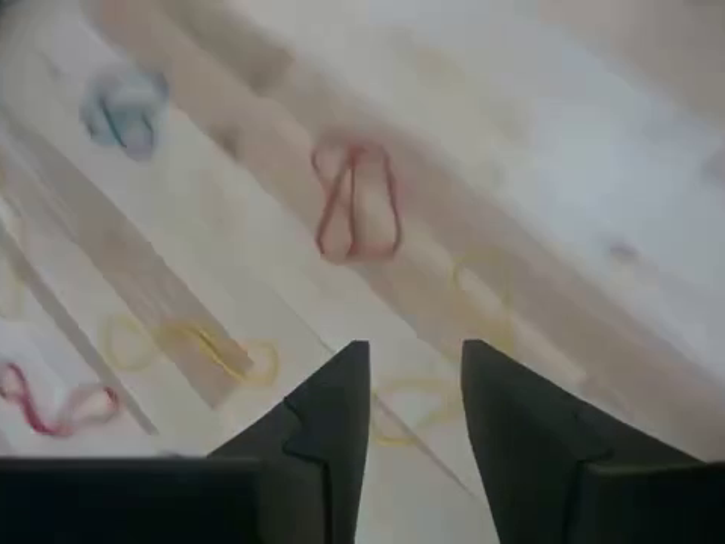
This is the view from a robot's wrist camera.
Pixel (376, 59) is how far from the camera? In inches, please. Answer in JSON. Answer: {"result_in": 11.9}
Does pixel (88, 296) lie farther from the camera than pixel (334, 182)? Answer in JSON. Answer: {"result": true}
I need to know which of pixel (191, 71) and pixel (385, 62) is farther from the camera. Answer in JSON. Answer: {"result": "pixel (191, 71)"}
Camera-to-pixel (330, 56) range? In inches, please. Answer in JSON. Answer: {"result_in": 12.4}
